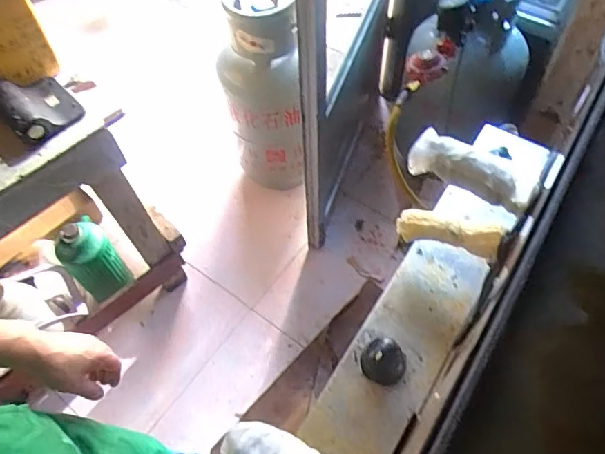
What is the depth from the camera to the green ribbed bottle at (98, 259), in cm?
135.6
